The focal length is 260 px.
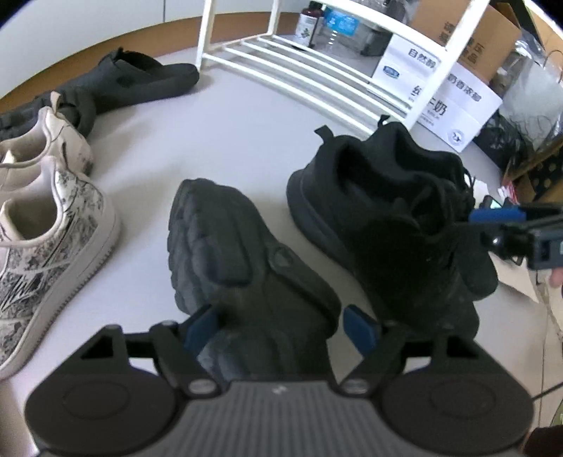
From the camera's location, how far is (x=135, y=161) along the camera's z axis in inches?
10.51

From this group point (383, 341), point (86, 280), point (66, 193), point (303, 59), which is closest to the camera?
point (383, 341)

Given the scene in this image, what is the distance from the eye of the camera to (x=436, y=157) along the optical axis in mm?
253

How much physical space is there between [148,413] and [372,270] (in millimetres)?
213

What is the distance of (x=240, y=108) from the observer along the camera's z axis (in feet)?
1.14

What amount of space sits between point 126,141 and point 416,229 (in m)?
0.34

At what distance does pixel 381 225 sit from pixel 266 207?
12.7 centimetres

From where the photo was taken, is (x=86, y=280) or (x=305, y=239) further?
(x=305, y=239)

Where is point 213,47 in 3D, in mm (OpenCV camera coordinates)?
(-124, -371, 365)

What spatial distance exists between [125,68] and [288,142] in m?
0.27

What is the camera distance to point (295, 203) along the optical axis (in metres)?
0.26

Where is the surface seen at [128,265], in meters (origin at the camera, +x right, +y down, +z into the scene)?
(-0.141, 0.016, 0.212)

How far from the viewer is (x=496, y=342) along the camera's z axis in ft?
0.89

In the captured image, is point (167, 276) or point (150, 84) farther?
point (150, 84)

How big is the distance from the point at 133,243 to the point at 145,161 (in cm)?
11.1

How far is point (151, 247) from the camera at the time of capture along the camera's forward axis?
226 millimetres

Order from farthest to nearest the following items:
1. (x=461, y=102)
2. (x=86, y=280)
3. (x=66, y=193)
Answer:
(x=461, y=102), (x=86, y=280), (x=66, y=193)

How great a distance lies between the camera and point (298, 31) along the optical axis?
1.598 ft

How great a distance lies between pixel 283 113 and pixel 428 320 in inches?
13.53

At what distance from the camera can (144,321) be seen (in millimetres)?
195

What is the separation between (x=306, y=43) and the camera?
0.51m

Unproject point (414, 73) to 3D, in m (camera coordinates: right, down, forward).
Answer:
(0.272, -0.355, 0.390)

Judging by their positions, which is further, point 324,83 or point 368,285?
point 324,83
